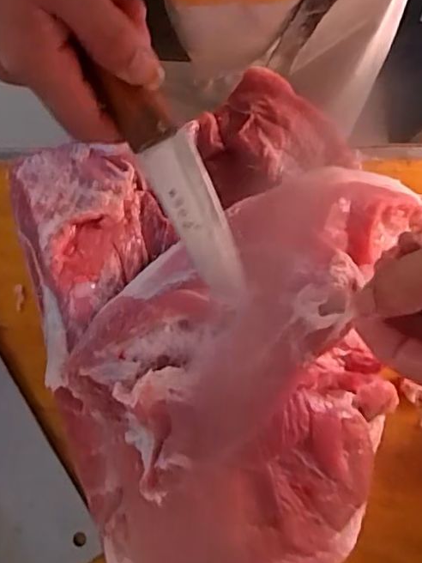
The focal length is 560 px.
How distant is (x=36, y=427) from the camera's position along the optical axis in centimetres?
43.9

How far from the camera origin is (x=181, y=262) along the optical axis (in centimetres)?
35.8

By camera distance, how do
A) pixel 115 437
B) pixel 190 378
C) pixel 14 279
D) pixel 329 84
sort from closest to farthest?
pixel 190 378 → pixel 115 437 → pixel 14 279 → pixel 329 84

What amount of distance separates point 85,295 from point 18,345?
106mm

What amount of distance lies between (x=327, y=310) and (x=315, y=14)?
0.241m

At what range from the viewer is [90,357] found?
0.338m

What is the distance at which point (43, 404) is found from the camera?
0.442 meters

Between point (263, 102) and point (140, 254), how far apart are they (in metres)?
0.157

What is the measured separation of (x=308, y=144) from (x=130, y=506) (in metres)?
0.281

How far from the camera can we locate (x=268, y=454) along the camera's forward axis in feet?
1.253

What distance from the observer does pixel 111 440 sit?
1.253 feet

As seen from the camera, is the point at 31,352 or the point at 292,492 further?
the point at 31,352

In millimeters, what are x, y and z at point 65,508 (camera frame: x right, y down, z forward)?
(-111, 168, 438)

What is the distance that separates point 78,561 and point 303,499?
175mm

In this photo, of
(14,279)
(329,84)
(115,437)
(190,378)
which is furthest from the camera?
(329,84)

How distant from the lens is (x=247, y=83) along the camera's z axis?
0.444 meters

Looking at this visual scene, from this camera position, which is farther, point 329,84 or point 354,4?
point 329,84

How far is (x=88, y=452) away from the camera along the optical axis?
0.387 metres

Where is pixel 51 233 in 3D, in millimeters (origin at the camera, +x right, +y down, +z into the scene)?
(-111, -34, 378)

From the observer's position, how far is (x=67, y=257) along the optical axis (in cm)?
37.2

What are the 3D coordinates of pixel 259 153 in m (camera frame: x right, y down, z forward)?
(0.035, -0.093, 0.398)

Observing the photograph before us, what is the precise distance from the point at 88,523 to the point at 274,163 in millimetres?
300

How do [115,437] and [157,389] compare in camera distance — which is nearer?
[157,389]
